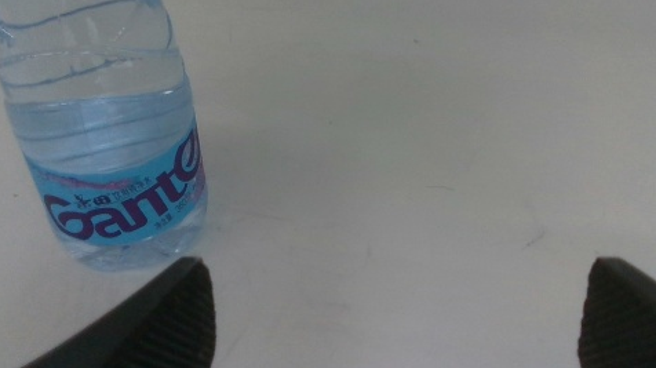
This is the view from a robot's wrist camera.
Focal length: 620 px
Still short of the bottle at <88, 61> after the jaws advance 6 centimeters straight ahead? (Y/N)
Y.
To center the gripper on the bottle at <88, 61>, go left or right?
left
